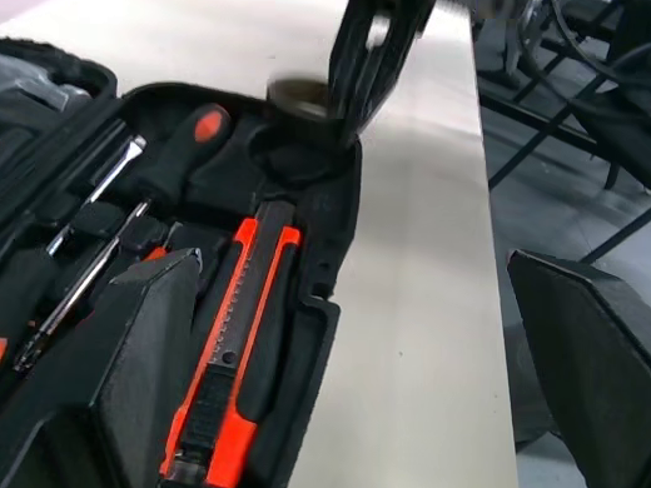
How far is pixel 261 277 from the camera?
0.655 ft

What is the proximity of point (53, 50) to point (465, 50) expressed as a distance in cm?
36.4

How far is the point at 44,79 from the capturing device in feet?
0.904

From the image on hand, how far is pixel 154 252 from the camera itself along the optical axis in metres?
0.202

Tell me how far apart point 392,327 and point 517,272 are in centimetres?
12.4

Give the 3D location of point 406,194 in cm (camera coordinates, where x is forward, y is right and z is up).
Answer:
(29.3, 4.7, 2.9)

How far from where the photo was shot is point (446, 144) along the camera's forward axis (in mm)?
345

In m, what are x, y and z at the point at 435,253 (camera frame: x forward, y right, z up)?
(0.260, 0.057, -0.005)

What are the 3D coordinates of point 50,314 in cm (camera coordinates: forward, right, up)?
(17.5, -10.0, -2.6)

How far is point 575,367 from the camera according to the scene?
3.14 inches

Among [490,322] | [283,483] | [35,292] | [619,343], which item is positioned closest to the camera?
[619,343]

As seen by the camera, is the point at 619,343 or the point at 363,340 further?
the point at 363,340

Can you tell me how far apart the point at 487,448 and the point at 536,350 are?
111 mm

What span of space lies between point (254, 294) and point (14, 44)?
228 mm

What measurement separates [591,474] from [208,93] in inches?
10.59

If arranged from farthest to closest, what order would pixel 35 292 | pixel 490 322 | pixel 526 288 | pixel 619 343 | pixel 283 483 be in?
pixel 490 322, pixel 35 292, pixel 283 483, pixel 526 288, pixel 619 343

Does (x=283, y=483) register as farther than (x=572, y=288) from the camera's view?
Yes

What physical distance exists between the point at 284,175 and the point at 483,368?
5.30 inches

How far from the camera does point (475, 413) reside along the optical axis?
19.6 centimetres

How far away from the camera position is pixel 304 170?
26.4 cm

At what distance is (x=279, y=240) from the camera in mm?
217

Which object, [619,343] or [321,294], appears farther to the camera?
[321,294]

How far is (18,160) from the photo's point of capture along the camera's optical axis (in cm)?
21.3
